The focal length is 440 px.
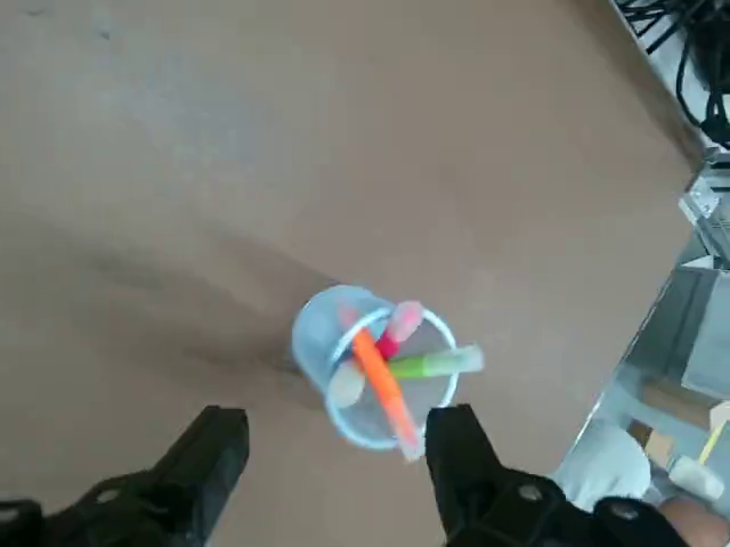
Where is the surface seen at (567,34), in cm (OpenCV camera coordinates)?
(17.7, -21.7, 38.9)

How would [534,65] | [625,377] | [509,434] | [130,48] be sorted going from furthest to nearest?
[625,377] → [509,434] → [534,65] → [130,48]

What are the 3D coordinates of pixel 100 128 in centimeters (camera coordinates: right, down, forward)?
(-16.2, -9.1, 26.4)

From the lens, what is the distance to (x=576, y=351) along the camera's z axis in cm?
45.7

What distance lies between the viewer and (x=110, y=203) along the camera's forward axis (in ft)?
0.893

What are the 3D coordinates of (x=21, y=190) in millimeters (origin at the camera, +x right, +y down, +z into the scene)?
(-202, -51, 254)

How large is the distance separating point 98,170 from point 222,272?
97 millimetres

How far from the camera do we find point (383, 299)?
0.358 meters

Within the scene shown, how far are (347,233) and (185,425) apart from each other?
0.597ft

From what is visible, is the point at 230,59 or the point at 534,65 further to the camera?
the point at 534,65

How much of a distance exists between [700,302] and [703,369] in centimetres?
18.7

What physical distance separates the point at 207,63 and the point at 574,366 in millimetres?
432

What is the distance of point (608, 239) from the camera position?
1.473 feet

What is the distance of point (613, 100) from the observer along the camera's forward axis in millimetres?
422

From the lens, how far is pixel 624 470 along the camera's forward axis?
552 millimetres

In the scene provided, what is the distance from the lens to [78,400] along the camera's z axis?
28.3 cm

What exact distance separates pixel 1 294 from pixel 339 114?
242mm

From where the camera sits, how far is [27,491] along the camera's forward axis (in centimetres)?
28.0

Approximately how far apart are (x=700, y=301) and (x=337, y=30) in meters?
1.356

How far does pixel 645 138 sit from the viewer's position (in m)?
0.447

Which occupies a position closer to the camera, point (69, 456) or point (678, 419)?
point (69, 456)

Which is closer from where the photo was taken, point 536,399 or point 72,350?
point 72,350

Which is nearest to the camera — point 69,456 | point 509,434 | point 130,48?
point 130,48
